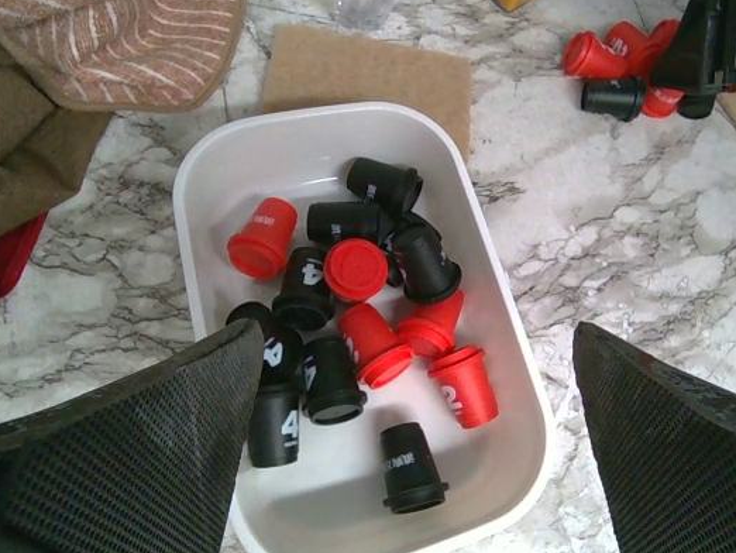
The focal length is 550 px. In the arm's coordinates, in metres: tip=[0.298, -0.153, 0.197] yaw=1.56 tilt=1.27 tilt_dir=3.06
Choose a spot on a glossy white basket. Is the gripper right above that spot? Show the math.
Glossy white basket: at (310, 518)
Going straight down, the gripper lands at: (350, 409)
Offset right in the picture: about -0.017 m
Offset up in the picture: about -0.055 m
Picture right, in the arm's axes = (cos(yaw), sin(yaw)) = (cos(1.56), sin(1.56)) = (0.011, 1.000)
Picture up, in the arm's axes = (-sin(yaw), cos(yaw)) = (-1.000, 0.011)
Move = offset right * picture right + offset up * picture up = -0.017 * (0.011, 1.000) + (-0.055) * (-1.000, 0.011) = (0.055, -0.018) m
New position = tip + move = (0.298, -0.153) + (0.055, -0.018) = (0.353, -0.171) m
Distance to move = sqrt(0.055^2 + (-0.018)^2) = 0.058 m
Lined up (within 0.02 m)? 0.058 >= 0.02, so no
